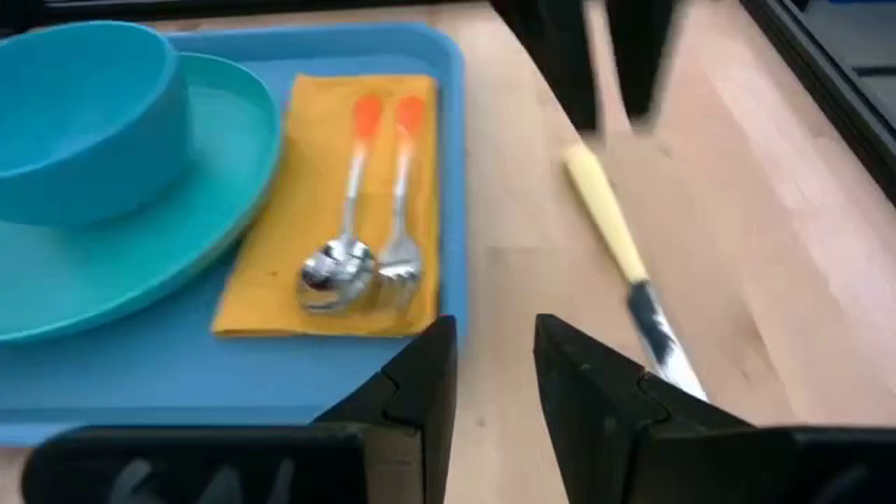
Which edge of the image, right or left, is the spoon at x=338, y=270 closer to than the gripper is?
left
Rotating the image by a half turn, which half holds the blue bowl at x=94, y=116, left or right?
right
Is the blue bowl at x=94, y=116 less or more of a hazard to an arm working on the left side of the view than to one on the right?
more
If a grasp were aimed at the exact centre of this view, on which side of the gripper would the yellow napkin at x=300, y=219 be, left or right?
left
